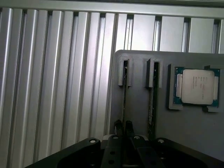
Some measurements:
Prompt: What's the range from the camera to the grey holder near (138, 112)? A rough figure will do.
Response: Estimated at 19 centimeters.

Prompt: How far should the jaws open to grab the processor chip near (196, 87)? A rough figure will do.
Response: About 4 centimeters.

